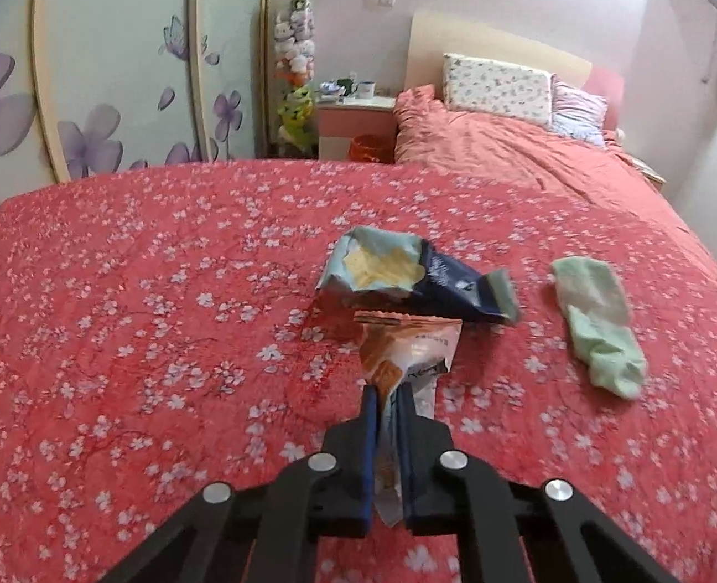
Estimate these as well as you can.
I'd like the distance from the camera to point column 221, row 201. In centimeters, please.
~28.1 cm
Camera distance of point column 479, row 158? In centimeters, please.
~106.9 cm
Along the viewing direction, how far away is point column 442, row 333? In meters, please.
~0.134 m
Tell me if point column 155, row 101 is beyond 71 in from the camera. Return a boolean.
False
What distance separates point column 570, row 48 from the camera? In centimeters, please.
~140.8 cm
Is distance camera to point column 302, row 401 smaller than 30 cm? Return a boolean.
True
